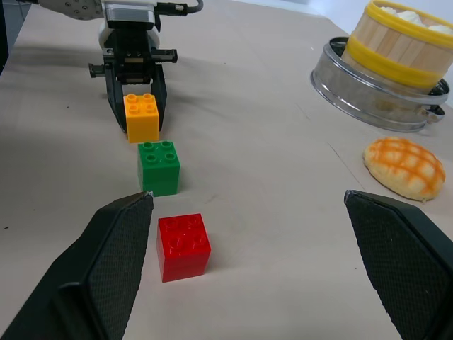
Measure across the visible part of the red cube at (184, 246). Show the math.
Real span ≈ 4.5 cm
Opposite edges: (180, 215), (188, 278)
Span in the image = √((188 - 180)² + (278 - 215)²) = 64 px
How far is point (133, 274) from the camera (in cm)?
7.9
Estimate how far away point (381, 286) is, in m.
0.080
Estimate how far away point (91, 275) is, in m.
0.057
